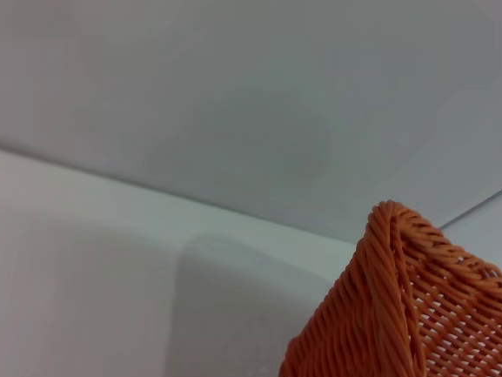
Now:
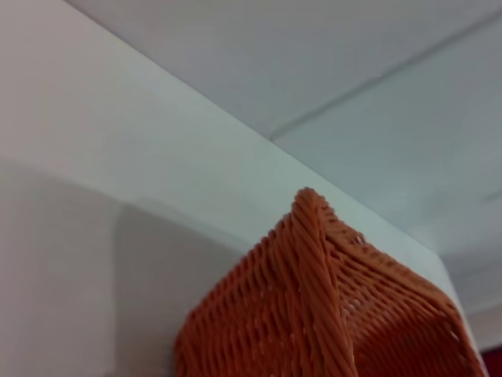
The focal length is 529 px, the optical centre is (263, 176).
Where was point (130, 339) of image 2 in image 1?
out of view
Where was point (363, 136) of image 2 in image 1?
[500, 227]
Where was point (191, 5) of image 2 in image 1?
[288, 163]
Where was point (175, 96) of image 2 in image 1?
[287, 238]
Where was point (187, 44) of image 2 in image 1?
[291, 192]
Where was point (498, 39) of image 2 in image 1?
out of view
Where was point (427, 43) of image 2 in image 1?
out of view
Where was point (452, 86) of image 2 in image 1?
out of view
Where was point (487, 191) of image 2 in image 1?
out of view
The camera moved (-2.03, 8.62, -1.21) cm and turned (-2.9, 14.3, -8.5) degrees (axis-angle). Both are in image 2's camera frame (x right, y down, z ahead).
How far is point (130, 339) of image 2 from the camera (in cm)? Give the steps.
Match in image 1: out of view, so can't triangulate
Depth by eye ≈ 27.8 cm
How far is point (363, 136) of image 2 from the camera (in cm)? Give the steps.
Match in image 1: (500, 227)
Lens distortion: small
With the camera's turn undone = (500, 227) rotated by (2.9, -14.3, 8.5) degrees = (347, 220)
Parallax in y = 220 - 136 = 84 px
Pixels from centre = 220 - 176 = 44 px
Depth = (focal length · move down - pixels from centre · move ahead) / parallax = (529 · 8.62 - 44 · (-1.21)) / 84 = (4559.98 - (-53.24)) / 84 = 4613.22 / 84 = 54.9 cm
